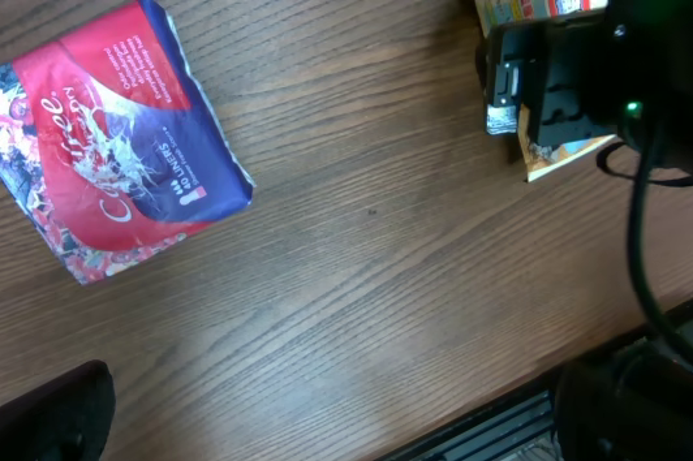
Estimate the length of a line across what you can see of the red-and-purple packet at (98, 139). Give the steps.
Real size ≈ 12.6 cm
Opposite edges: (50, 43), (156, 252)
Apparent size = sqrt((156 - 50)^2 + (252 - 43)^2) = 234 px
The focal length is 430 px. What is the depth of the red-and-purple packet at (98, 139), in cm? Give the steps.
Distance = focal length * real size / apparent size = 430 * 12.6 / 234 = 23.2 cm
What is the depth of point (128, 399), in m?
0.340
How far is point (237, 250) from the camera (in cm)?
33.1
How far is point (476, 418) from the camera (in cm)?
43.7
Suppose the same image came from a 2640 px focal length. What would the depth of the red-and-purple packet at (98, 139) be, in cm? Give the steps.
Distance = focal length * real size / apparent size = 2640 * 12.6 / 234 = 142.2 cm
